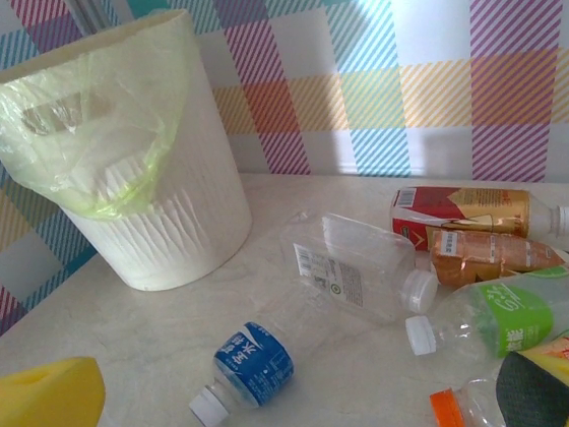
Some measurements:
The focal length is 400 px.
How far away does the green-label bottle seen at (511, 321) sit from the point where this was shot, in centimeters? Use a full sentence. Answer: Along the camera's viewing axis, the green-label bottle seen at (511, 321) is 30.2cm out.
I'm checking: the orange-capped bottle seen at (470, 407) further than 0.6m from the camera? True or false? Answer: False
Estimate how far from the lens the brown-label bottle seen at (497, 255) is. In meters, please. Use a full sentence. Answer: Along the camera's viewing axis, the brown-label bottle seen at (497, 255) is 0.361m out.
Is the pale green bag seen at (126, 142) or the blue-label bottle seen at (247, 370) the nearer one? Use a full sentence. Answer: Weighing the pale green bag seen at (126, 142) against the blue-label bottle seen at (247, 370) for camera distance, the nearer is the blue-label bottle.
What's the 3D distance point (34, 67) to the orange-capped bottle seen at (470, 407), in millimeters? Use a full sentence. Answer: The Euclidean distance from point (34, 67) to the orange-capped bottle seen at (470, 407) measures 633mm.
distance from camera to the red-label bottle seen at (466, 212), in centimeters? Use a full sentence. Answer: From where the picture was taken, the red-label bottle seen at (466, 212) is about 41.1cm away.
